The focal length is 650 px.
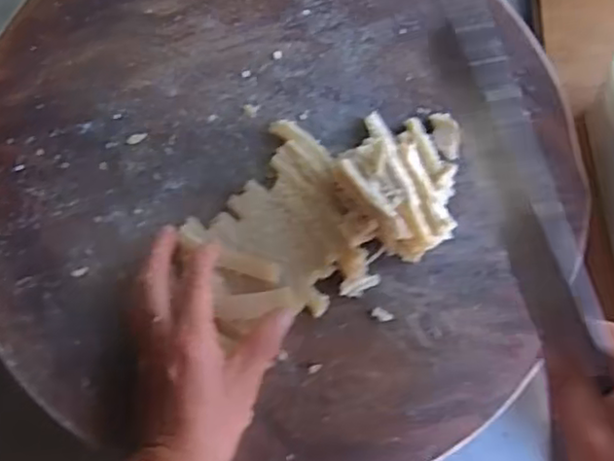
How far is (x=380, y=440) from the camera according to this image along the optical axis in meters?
0.459

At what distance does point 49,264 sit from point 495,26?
39.3cm

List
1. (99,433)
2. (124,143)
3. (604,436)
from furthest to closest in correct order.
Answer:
(124,143)
(99,433)
(604,436)

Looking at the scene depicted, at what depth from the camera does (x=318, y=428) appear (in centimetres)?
45.1

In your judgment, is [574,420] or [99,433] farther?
[99,433]

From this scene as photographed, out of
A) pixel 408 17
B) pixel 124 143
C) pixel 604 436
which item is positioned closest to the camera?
pixel 604 436

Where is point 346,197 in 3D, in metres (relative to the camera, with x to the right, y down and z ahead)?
(0.027, -0.025, 0.473)

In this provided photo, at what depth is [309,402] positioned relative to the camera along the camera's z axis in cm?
45.4

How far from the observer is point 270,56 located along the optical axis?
1.681 feet

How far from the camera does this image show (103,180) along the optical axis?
0.475 metres

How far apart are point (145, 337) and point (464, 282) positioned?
0.743 feet

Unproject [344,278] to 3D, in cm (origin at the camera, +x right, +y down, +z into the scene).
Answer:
(2.4, 3.2, 47.1)

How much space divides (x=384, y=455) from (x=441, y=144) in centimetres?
22.2

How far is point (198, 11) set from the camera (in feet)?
1.685

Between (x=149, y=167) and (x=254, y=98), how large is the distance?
9.9cm

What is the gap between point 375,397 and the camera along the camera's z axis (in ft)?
1.522

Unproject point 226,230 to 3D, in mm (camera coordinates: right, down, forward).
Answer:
(-60, -1, 469)

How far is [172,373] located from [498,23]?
0.376 meters

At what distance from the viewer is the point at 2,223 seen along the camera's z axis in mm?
452

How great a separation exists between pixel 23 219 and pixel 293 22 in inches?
10.37

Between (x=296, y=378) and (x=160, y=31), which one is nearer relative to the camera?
(x=296, y=378)

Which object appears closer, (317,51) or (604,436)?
(604,436)

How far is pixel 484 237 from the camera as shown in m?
0.491
